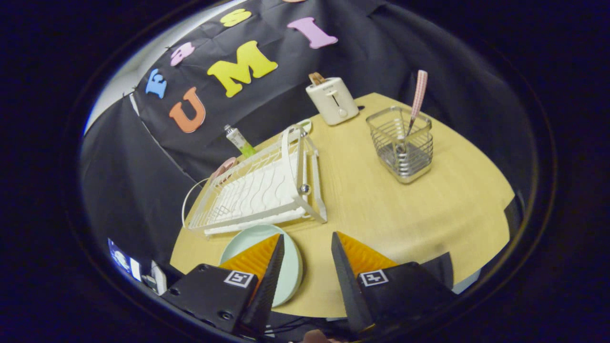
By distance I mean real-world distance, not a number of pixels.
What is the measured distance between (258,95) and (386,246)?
87.6 cm

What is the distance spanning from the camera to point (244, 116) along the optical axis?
29.87 inches

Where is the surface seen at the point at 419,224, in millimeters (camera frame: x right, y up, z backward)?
(146, -74, -154)

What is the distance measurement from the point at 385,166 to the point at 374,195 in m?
0.070

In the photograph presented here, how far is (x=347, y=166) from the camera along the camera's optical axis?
1.087 ft

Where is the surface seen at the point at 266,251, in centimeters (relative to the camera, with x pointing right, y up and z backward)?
(-3.5, -7.2, -10.7)

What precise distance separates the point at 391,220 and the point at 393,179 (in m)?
0.090

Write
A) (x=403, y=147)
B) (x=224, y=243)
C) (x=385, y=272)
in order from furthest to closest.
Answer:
(x=224, y=243) > (x=403, y=147) > (x=385, y=272)

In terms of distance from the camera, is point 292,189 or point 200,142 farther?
point 200,142

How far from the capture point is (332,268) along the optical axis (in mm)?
167

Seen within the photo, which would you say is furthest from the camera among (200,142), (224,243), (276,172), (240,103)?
(200,142)

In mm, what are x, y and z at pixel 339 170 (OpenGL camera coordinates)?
(64, 11, -331)

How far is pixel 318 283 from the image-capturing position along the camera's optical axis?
15.5 cm

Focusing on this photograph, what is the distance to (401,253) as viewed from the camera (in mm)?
138

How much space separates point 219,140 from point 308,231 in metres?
0.904

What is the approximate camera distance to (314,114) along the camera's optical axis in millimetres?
776

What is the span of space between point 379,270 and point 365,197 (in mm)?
183

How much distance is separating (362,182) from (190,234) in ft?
2.252

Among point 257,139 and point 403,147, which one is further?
point 257,139

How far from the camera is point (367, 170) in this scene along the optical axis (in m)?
0.289

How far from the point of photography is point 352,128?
1.555 ft

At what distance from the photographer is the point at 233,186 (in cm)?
54.1
